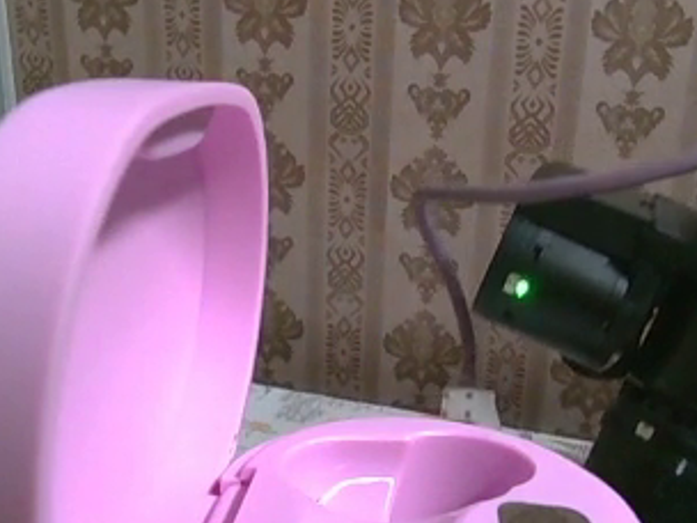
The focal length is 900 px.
<question>Compute the depth of the spot at pixel (99, 368) in camera coordinates. Measure in millimetres.</question>
<answer>75 mm.</answer>
<question>Say the depth of the spot at pixel (576, 287). Measure in millimetres.</question>
<answer>339 mm.</answer>
<question>Please compare the spot at pixel (196, 191) and the spot at pixel (168, 47) and say which is nearer to the camera.</question>
<answer>The spot at pixel (196, 191).</answer>
<question>what depth is the spot at pixel (1, 86) at
Measure in millimetres.</question>
<answer>786 mm.</answer>
<question>Of the spot at pixel (228, 136) and the spot at pixel (695, 92), is the latter farther from the camera?</question>
<answer>Yep.</answer>
